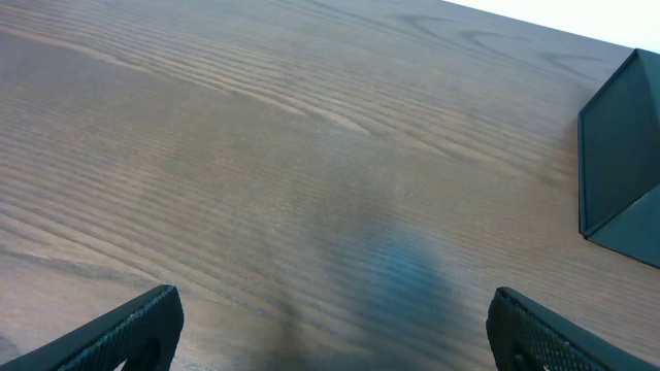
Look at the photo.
Work out how far the gripper fingertips are from the container at (624,155).
28.7 centimeters
